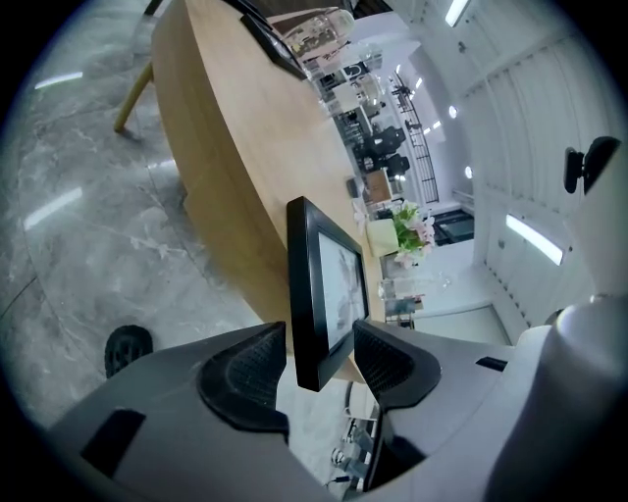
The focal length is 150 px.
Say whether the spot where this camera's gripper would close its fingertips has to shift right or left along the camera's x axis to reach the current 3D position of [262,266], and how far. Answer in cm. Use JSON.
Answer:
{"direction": "left", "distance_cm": 4.6}

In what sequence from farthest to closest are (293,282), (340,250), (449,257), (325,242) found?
(449,257)
(340,250)
(325,242)
(293,282)

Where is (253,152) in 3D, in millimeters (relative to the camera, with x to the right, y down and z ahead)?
(-38, -58, 76)

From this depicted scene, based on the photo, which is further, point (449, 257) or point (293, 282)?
point (449, 257)

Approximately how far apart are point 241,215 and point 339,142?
38.8cm

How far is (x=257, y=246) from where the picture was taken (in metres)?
0.091

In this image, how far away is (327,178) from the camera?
186 millimetres

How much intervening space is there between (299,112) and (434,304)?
369.9 cm

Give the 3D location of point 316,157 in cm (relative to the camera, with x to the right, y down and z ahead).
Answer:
(-0.1, -11.5, 16.7)

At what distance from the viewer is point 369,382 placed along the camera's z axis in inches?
2.72

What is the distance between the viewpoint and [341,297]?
12.0 centimetres

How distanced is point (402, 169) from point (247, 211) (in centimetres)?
374.1

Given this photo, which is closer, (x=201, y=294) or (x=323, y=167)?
(x=323, y=167)

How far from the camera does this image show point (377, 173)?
7.799 feet

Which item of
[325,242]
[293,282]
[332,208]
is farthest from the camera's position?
[332,208]

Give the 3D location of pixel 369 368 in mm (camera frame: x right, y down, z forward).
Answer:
(30, 69, 70)

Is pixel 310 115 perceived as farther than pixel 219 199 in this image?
Yes

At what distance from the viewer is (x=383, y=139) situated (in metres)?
2.551

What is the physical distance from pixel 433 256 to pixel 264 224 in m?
4.806

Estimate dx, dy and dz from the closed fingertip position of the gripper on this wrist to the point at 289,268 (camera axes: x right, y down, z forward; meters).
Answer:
(-0.025, -0.042, -0.022)

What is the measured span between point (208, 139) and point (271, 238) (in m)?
0.075

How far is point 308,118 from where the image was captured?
0.181 meters

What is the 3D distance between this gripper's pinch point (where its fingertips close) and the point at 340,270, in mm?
43

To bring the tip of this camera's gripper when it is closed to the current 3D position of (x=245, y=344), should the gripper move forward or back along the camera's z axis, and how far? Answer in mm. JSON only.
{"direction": "back", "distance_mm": 53}

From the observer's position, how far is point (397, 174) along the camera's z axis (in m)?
2.881

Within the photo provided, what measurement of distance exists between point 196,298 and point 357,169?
316.5cm

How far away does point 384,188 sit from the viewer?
247.3 centimetres
